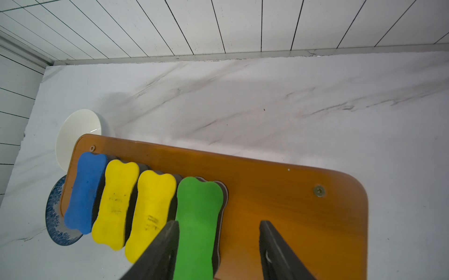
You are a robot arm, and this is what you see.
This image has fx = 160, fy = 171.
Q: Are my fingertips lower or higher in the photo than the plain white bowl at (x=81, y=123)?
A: lower
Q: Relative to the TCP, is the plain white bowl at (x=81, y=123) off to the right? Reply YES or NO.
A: NO
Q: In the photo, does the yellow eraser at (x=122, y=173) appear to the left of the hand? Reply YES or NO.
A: YES
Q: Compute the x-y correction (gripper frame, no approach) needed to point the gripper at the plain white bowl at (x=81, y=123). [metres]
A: 0.288 m left, 0.028 m down
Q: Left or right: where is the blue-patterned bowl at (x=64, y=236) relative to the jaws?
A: left
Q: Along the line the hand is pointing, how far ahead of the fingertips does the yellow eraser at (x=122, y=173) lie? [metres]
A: 0.056 m
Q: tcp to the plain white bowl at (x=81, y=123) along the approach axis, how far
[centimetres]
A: 24.3 cm
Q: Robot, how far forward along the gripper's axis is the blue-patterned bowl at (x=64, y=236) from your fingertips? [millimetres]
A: 125 mm
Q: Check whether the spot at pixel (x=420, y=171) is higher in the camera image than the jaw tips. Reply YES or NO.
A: YES
